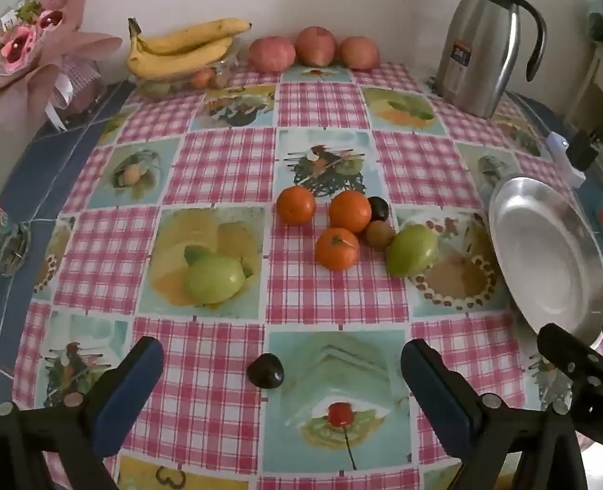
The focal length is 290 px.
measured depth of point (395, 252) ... 24 centimeters.
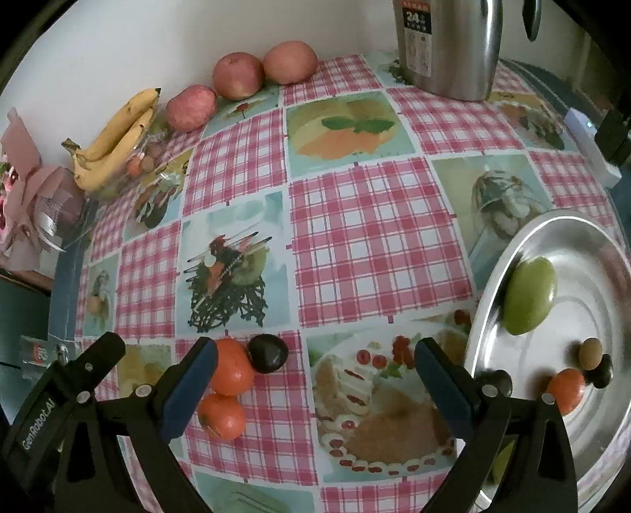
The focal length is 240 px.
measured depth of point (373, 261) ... 17 centimeters.
